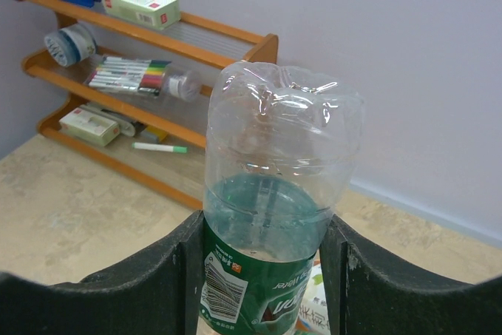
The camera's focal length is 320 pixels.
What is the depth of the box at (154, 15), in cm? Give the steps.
Real size ≈ 11.1 cm
Edges: (111, 15), (180, 15)
Apparent size = 180 - 111 = 69 px
Distance = focal length * real size / apparent size = 320 * 11.1 / 69 = 51.5 cm
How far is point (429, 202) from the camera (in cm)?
66.9
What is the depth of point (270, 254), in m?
0.116
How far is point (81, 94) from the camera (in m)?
0.602
